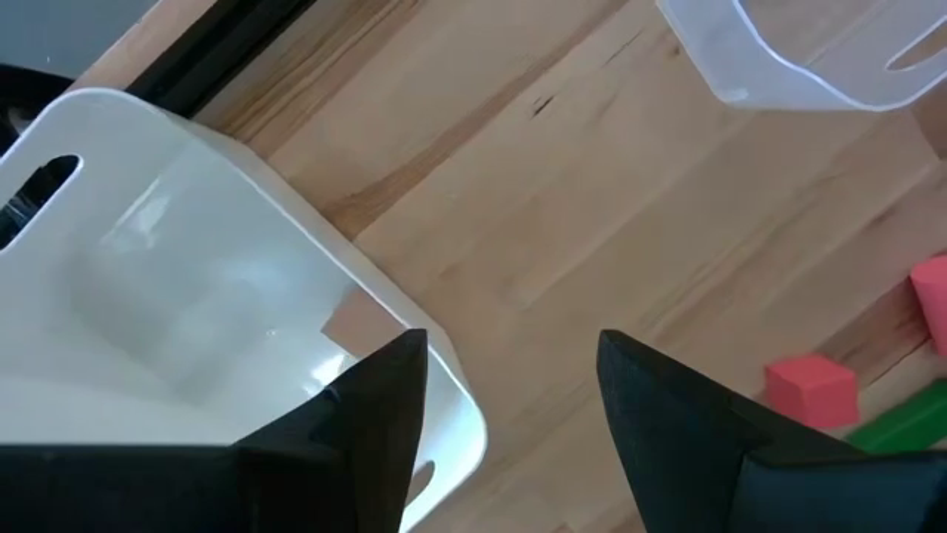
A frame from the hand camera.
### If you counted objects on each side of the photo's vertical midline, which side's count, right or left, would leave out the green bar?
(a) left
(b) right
a

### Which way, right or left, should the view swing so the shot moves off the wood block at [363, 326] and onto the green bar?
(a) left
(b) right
b

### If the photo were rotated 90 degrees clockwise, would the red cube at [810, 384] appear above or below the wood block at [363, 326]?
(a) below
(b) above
a

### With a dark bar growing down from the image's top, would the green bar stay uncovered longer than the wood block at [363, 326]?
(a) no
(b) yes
b

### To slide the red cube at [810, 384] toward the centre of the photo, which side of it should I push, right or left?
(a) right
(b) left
a

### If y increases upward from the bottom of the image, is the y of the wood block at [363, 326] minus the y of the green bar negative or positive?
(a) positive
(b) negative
a

